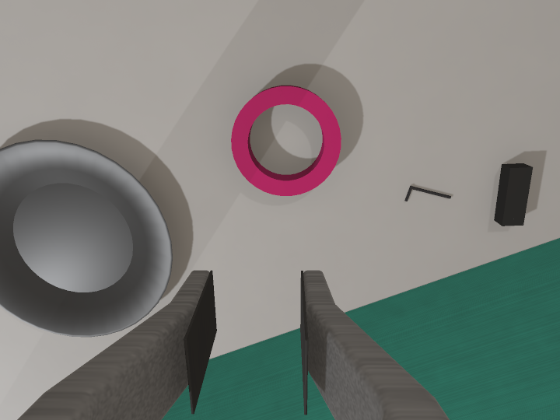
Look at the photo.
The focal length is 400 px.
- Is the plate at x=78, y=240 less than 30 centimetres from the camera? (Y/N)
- N
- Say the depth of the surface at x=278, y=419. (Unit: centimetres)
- Looks like 76.4 centimetres.
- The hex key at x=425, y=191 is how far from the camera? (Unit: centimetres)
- Around 43.4 centimetres.
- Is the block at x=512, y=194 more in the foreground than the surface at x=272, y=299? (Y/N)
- Y
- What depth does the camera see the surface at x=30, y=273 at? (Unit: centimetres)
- Maybe 47.4 centimetres.
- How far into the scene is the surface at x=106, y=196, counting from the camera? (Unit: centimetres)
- 44.0 centimetres from the camera.
